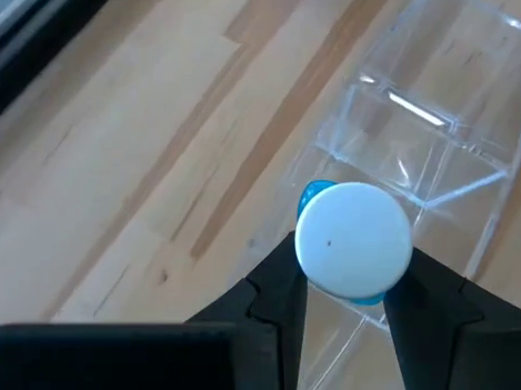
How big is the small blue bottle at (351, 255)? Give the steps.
True span ≈ 2.4 cm
Edges: (348, 302), (358, 182)
Span in pixels = √((358 - 348)² + (302 - 182)²) = 120 px
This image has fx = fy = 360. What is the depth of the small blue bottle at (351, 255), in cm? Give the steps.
Distance from the camera = focal length × true span / span in pixels = 360 × 2.4 / 120 = 7.2 cm
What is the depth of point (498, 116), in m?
0.203
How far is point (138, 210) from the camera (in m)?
0.186
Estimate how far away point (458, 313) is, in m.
0.061
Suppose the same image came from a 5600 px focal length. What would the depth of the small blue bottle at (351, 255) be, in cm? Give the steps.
Distance from the camera = focal length × true span / span in pixels = 5600 × 2.4 / 120 = 112.0 cm
